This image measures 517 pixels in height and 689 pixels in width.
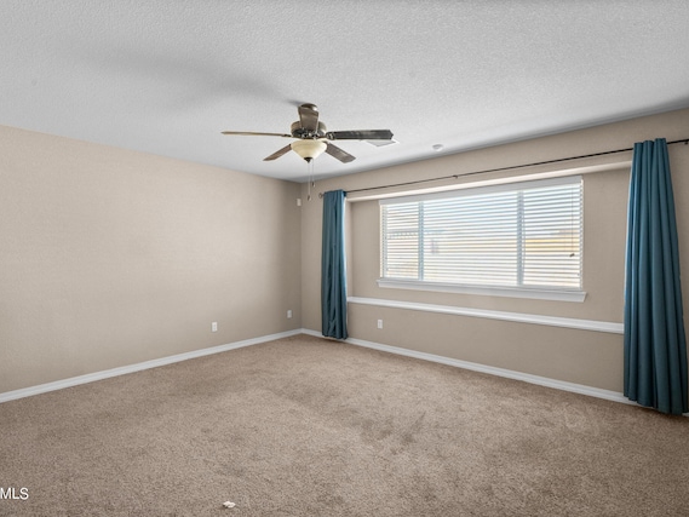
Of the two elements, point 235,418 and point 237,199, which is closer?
point 235,418

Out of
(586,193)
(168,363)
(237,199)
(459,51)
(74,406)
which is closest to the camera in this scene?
(459,51)

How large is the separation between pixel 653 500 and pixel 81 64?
13.5 feet

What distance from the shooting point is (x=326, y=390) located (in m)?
3.61

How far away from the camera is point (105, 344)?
3.91 meters

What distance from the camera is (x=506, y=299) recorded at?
4256 millimetres

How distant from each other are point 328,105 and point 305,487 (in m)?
2.64

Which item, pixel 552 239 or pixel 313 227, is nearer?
pixel 552 239

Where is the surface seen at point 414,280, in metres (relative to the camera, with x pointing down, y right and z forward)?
(0.30, 0.96, 5.11)

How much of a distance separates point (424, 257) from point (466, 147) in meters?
1.54

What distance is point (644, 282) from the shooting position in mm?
3161

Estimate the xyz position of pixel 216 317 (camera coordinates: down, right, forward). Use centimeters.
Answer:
(81, -175, 496)

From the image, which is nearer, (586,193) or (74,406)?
(74,406)

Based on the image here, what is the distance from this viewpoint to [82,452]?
2.42 meters

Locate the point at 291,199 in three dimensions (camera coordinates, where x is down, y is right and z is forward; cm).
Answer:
(-96, -87, 596)

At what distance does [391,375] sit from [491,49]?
314 centimetres

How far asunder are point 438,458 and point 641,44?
8.97 feet

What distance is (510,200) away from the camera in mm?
4289

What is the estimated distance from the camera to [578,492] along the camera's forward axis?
2096 mm

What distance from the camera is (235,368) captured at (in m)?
4.25

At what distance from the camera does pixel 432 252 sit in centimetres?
497

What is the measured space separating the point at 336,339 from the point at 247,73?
408 cm

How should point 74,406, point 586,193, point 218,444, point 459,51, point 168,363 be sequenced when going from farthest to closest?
point 168,363 → point 586,193 → point 74,406 → point 218,444 → point 459,51
